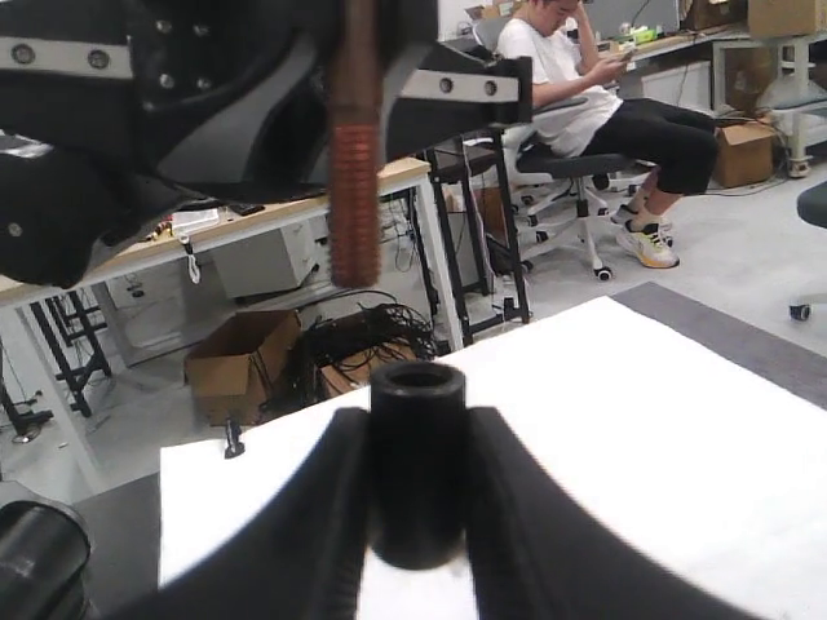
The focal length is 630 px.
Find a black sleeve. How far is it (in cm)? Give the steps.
Location: (416, 505)
Opposite edges: (418, 361), (418, 570)
Apparent size = 570 − 361 = 209 px
Physical size ≈ 3.5 cm
Distance from the camera = focal length × physical size ÷ apparent size = 630 × 3.5 ÷ 209 = 10.6 cm
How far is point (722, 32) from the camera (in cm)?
336.6
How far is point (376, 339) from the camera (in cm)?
221.9
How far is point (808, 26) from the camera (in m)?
2.946
